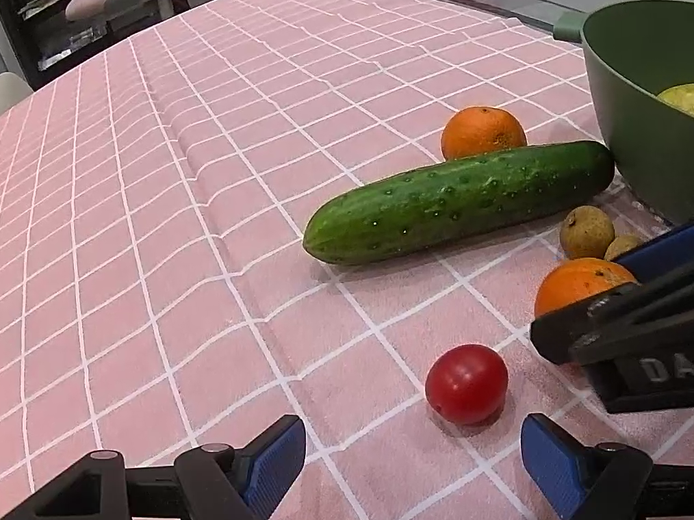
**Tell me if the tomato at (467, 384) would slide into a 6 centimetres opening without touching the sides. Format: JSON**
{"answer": true}

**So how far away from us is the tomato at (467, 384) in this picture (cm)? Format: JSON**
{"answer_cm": 17.6}

